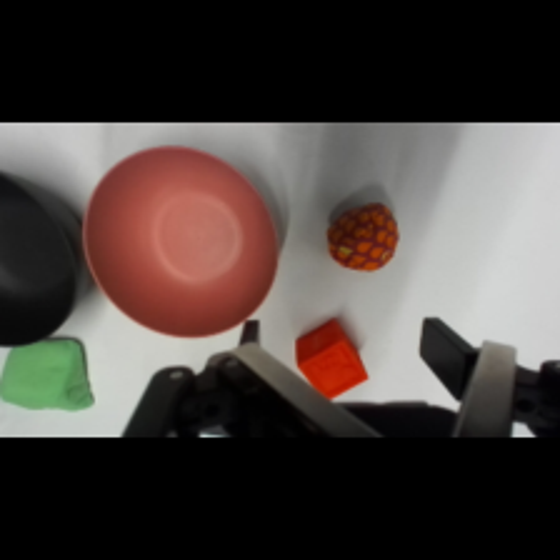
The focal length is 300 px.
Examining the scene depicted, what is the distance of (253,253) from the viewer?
12.36 inches

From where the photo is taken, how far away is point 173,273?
33.2cm

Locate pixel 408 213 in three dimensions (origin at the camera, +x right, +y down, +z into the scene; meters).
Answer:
(0.131, -0.072, 0.311)

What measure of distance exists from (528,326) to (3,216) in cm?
58.9

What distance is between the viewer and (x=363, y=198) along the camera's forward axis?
307 millimetres

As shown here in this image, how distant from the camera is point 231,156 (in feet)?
0.977

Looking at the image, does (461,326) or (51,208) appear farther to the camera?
(461,326)

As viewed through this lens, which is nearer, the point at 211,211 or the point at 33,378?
the point at 211,211

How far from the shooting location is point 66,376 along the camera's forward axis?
35.4 cm

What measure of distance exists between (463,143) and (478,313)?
0.184 m

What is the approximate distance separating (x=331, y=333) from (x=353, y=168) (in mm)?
170

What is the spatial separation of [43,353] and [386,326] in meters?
0.399

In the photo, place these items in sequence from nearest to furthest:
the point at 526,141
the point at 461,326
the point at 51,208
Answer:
the point at 51,208 → the point at 526,141 → the point at 461,326

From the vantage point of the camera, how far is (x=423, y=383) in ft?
1.223

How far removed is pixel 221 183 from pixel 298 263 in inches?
4.48

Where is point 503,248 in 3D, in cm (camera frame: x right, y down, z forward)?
(23.6, -3.7, 32.0)

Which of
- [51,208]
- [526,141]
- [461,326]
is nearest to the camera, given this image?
[51,208]

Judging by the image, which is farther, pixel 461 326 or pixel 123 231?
pixel 461 326

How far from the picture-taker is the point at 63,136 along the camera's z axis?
0.296 metres

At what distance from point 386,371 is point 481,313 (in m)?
0.126

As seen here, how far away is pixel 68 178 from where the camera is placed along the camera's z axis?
308 millimetres

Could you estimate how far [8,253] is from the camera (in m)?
0.330

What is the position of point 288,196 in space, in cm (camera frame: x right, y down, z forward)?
(0.8, -8.9, 30.8)
